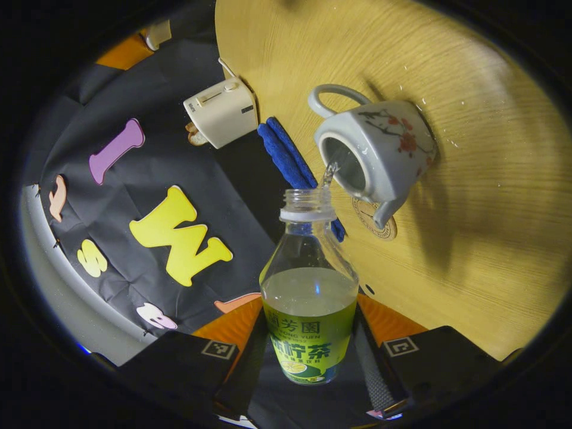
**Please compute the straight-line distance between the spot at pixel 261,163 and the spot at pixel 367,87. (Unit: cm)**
They're about 50.1 centimeters apart.

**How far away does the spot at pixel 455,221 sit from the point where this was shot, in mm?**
Approximately 121 millimeters.

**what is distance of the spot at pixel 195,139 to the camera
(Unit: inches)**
17.7 inches from the camera.

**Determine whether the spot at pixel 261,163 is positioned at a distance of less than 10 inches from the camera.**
no

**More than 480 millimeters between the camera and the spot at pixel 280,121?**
no

